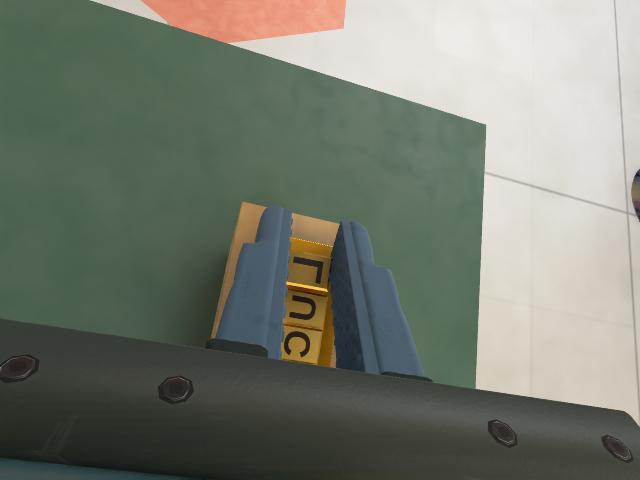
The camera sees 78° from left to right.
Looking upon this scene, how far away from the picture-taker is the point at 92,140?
26.8 centimetres

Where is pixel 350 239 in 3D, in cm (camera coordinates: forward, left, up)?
(13.7, -1.0, 0.0)

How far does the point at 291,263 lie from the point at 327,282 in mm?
15

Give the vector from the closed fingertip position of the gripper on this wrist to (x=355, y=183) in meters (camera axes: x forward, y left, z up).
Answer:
(0.161, -0.031, 0.043)

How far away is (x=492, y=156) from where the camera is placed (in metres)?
1.459

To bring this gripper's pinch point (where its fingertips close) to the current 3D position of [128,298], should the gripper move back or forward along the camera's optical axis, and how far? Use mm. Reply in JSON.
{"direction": "forward", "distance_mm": 100}

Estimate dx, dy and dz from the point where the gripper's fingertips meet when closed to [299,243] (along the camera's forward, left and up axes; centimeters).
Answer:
(1.6, 0.5, -0.3)

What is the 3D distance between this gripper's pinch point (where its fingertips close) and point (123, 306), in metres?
0.161

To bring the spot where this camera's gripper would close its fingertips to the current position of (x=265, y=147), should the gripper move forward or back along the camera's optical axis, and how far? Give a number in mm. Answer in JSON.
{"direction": "forward", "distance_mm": 147}

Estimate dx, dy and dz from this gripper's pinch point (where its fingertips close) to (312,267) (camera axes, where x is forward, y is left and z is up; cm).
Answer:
(-0.7, -0.1, -1.1)

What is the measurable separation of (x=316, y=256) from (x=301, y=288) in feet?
0.043

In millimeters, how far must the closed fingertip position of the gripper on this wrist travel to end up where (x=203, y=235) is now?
143

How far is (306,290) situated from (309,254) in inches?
0.55

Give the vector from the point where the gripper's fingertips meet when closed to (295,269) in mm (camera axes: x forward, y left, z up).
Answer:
(-8, 5, -12)

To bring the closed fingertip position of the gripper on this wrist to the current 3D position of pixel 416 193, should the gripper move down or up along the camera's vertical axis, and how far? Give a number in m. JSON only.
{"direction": "up", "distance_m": 0.037}

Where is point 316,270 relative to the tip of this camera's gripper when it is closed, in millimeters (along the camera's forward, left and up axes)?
(-7, -2, -12)

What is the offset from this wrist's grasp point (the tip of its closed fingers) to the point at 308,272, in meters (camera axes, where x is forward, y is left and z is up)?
(-0.007, 0.001, -0.013)

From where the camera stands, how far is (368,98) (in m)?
0.334

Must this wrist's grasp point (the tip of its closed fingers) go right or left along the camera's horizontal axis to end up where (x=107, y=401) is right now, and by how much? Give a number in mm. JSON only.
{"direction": "left", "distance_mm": 24}

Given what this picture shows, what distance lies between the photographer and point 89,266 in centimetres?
25.1
